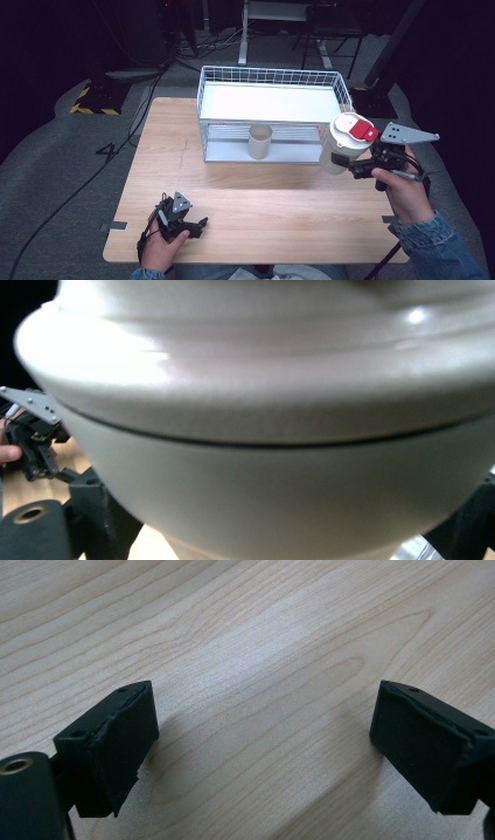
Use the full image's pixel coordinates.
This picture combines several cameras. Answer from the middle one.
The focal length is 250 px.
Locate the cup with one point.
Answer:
(268, 455)

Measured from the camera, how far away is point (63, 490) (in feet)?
1.249

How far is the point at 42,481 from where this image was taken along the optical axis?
39.4 centimetres

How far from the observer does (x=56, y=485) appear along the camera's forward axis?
1.269 ft

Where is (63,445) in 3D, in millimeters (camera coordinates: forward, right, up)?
(461, -336, -47)

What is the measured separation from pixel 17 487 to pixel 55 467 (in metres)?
0.084

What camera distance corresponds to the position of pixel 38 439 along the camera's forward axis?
0.362 meters

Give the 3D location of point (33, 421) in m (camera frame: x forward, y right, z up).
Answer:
(0.361, -0.307, -0.003)

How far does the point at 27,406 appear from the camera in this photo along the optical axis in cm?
34.2

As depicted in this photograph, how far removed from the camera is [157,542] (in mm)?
321

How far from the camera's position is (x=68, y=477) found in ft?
1.226

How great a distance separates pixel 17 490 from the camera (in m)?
0.378
